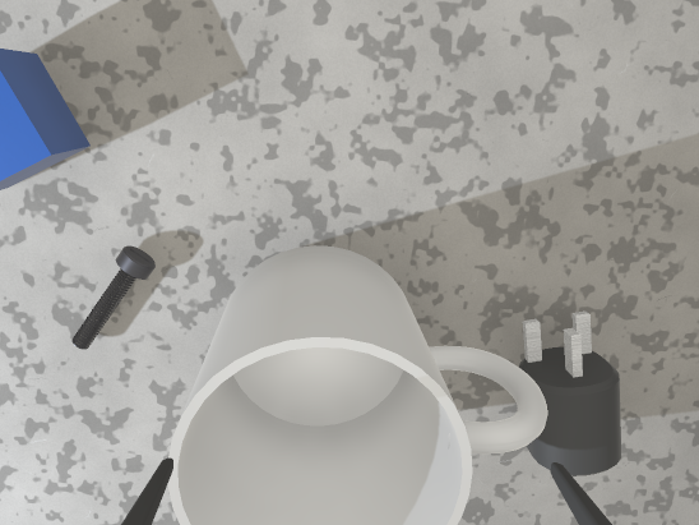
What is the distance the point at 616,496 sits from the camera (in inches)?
12.16

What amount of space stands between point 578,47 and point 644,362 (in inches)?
5.77

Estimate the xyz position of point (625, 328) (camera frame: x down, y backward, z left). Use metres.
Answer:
(0.031, -0.285, -0.127)

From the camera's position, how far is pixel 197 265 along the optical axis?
26.5 cm

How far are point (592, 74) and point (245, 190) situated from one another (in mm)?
151

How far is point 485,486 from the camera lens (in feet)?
0.99

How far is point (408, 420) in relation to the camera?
9.77 inches

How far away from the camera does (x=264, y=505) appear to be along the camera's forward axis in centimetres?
22.1

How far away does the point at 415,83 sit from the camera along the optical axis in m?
0.25

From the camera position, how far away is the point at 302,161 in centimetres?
25.6

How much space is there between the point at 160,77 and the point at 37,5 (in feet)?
0.17

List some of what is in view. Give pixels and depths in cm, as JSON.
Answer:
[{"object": "bolt", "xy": [115, 293], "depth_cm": 25.5}, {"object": "plug", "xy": [574, 400], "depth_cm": 24.5}, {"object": "mug", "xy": [331, 432], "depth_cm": 27.8}]

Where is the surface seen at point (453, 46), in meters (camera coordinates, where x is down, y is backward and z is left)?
(-0.087, -0.247, -0.042)

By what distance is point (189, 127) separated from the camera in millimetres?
250
